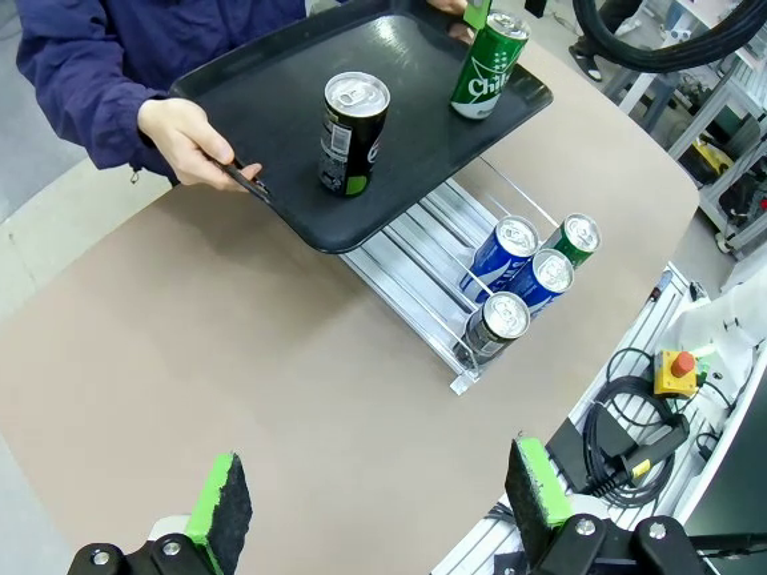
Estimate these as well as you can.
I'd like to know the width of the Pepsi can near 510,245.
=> 4.8 centimeters
